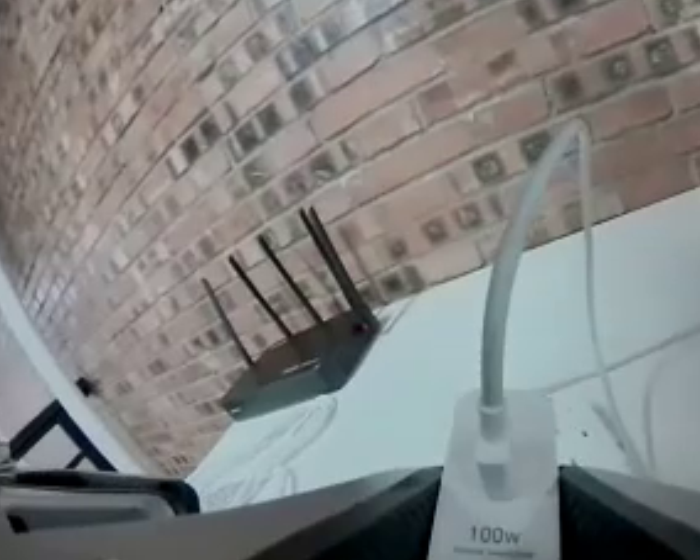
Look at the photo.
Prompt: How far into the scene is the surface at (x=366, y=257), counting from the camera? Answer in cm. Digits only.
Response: 68.6

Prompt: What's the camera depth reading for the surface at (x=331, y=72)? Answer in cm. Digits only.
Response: 57.6

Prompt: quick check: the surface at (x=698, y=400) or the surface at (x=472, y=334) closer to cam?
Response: surface at (x=698, y=400)

